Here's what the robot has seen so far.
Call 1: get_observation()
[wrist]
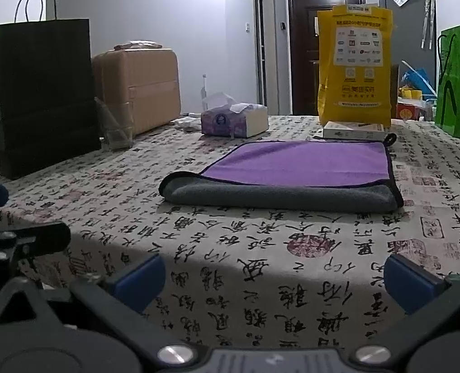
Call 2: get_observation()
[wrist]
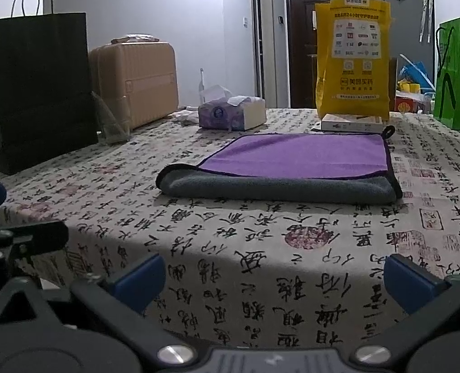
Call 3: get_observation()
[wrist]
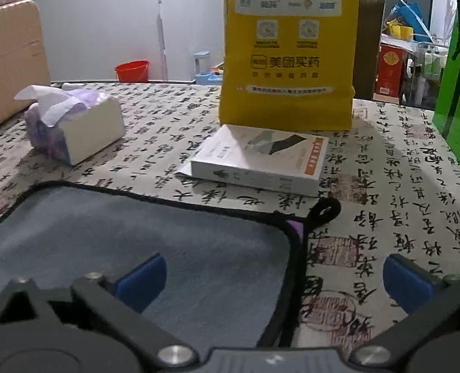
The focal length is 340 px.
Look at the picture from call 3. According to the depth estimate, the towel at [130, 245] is 25.8 cm from the camera.
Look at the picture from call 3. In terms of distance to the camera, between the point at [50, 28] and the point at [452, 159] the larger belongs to the point at [50, 28].
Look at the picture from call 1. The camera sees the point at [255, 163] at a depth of 54.7 cm.
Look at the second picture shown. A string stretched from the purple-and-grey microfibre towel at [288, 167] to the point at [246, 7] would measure 352.7 cm.
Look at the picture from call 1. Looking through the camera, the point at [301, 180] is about 45.6 cm away.
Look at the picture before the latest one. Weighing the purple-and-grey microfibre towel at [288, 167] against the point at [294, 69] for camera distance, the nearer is the purple-and-grey microfibre towel at [288, 167].
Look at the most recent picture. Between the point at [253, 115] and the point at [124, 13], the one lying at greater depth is the point at [124, 13].
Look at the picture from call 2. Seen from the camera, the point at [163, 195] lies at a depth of 43.0 cm.
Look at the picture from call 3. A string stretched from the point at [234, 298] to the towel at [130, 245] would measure 9.8 cm.
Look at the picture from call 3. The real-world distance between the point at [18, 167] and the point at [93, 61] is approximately 307.0 cm.
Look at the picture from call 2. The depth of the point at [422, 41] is 263.1 cm.
